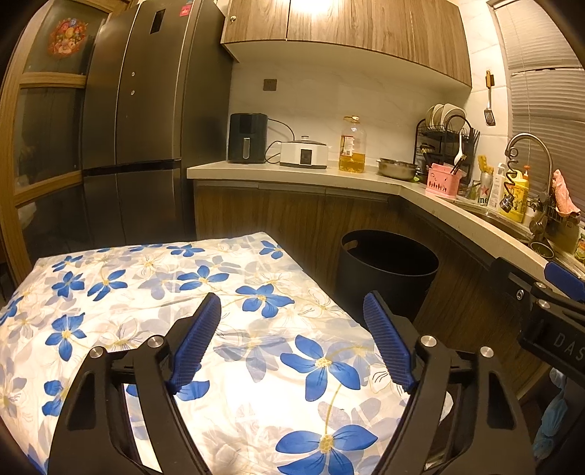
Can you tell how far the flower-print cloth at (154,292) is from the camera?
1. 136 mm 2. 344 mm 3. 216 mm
2
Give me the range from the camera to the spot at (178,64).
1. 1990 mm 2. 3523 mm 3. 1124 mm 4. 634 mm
4
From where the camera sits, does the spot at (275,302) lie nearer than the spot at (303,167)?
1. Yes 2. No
1
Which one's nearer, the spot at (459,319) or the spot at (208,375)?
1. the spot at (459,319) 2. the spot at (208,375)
2
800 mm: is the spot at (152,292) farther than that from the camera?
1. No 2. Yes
1
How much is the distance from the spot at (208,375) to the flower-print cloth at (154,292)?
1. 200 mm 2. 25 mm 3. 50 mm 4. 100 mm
1
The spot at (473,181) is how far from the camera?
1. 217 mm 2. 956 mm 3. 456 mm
2
